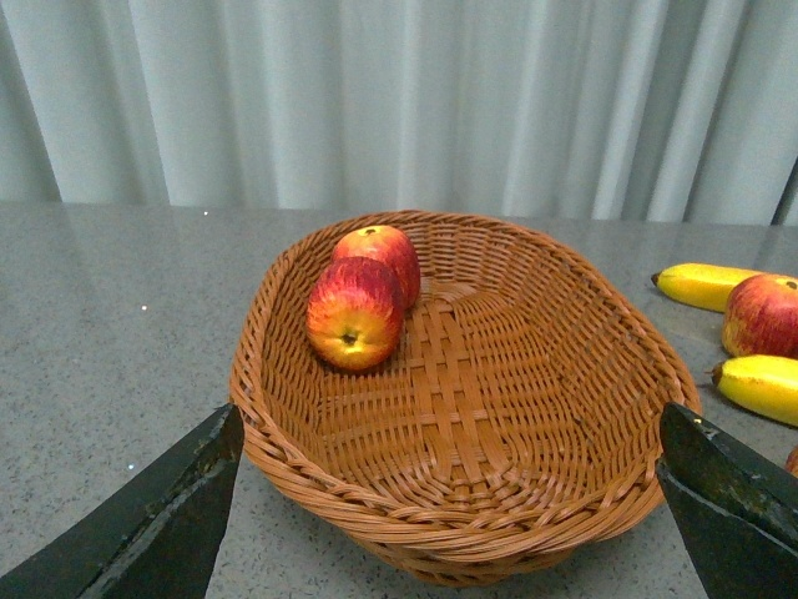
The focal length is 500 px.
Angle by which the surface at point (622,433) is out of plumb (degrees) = 31
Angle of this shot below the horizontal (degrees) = 28
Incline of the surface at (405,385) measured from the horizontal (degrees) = 1
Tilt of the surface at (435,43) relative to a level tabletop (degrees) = 87
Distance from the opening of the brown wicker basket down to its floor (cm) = 5.6
